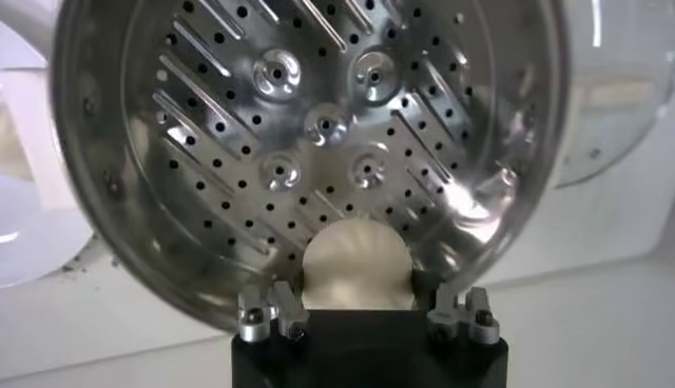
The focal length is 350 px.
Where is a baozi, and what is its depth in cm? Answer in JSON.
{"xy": [354, 264], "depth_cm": 22.7}
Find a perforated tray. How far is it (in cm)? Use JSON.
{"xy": [316, 127], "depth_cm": 26.9}
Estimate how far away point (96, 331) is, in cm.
47.4
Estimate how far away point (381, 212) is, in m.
0.31
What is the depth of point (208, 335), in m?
0.51
